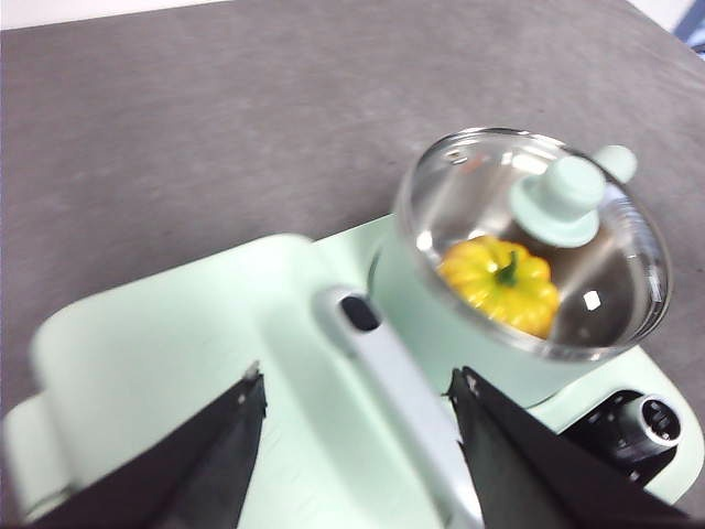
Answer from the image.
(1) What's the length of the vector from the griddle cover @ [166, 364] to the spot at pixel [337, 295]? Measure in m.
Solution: ~0.094 m
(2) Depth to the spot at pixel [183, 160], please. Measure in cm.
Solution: ~44.5 cm
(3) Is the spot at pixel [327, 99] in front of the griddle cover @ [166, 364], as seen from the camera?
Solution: No
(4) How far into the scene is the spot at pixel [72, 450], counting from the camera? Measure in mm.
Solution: ~230 mm
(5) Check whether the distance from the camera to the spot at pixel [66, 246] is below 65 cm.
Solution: Yes
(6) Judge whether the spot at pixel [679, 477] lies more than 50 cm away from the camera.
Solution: No
